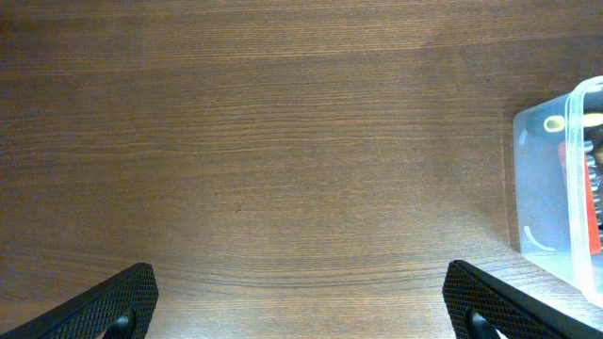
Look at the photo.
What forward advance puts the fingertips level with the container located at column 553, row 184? Depth-wise, along the approach, the container lies in front of the fingers by 187 mm.
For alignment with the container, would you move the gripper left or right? Relative to my fingers, the container is on my right.
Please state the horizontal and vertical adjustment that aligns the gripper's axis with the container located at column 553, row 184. In the gripper's frame, pointing the fingers straight at the container located at column 553, row 184 calls for a shift of 243 mm to the right and 69 mm down.
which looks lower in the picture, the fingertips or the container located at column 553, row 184 In the picture, the fingertips appear lower than the container located at column 553, row 184.
